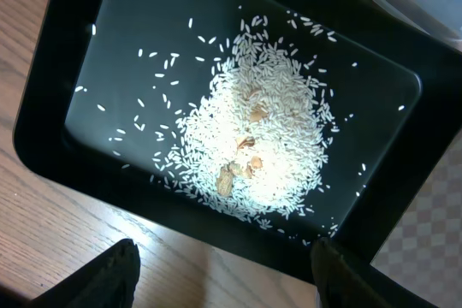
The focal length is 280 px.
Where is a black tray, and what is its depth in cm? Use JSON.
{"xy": [50, 128], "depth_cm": 21.3}
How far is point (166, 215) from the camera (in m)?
0.222
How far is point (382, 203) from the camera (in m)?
0.222
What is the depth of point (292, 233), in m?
0.249
